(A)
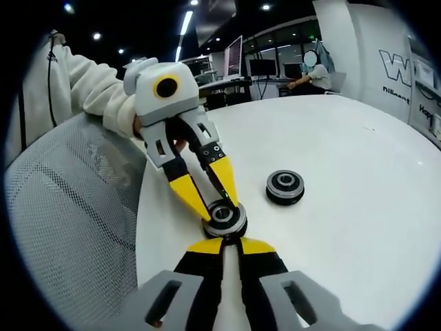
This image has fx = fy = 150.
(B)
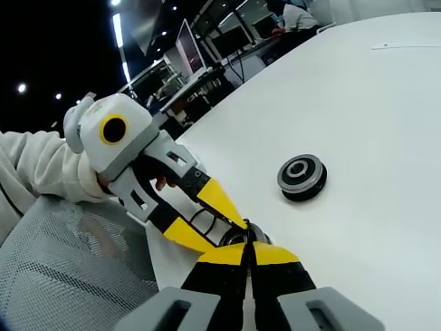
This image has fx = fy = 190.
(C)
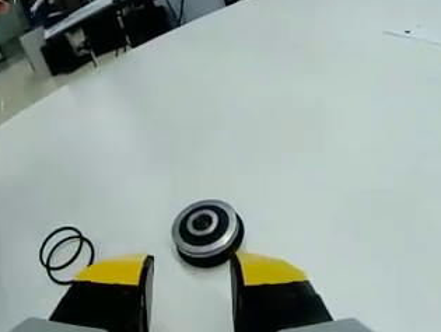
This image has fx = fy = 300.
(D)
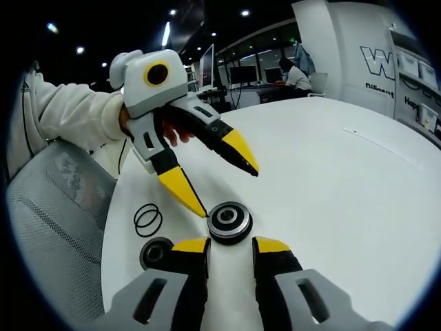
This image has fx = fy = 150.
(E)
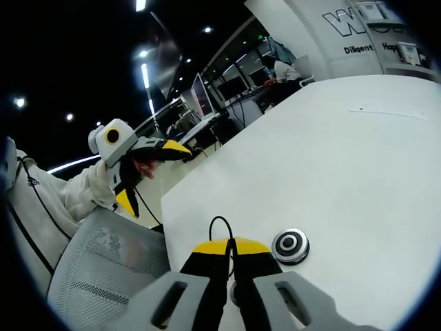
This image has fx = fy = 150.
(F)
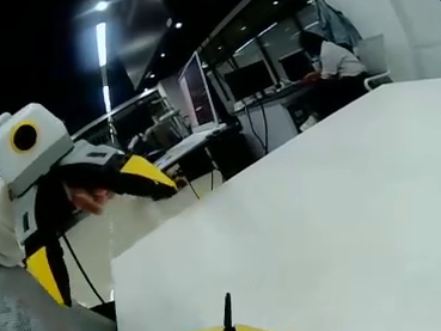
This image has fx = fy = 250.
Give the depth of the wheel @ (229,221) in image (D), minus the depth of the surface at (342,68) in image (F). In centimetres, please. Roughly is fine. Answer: -162cm
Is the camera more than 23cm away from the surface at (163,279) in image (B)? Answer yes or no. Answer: no
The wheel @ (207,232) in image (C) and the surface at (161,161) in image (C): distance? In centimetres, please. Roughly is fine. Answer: 11cm
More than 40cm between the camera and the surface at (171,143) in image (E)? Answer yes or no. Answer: no
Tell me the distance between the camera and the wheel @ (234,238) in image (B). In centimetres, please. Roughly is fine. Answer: 14cm
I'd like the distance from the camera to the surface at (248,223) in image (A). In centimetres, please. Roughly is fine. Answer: 14cm
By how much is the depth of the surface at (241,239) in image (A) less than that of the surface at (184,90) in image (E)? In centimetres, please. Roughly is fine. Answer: 431cm
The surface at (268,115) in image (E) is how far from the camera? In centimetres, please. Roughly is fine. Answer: 64cm
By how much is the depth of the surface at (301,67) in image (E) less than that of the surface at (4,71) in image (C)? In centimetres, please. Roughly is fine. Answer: 235cm
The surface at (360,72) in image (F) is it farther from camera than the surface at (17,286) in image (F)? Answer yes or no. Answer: yes
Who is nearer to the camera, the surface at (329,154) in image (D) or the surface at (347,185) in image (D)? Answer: the surface at (347,185) in image (D)
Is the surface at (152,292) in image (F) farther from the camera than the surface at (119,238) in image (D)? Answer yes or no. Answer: yes
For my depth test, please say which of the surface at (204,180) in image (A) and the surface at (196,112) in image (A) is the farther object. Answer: the surface at (204,180) in image (A)
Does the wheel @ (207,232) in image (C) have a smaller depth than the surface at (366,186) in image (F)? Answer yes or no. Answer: yes
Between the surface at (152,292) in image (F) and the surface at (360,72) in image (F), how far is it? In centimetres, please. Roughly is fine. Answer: 206cm
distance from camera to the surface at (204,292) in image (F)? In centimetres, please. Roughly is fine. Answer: 28cm
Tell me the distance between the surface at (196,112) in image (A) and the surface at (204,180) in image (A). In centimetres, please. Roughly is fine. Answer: 9cm
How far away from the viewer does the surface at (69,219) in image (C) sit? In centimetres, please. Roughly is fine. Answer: 23cm
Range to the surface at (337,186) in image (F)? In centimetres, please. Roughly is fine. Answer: 36cm
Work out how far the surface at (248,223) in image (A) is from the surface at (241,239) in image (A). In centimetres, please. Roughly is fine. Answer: 3cm
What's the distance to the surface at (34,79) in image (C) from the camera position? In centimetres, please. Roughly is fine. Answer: 327cm
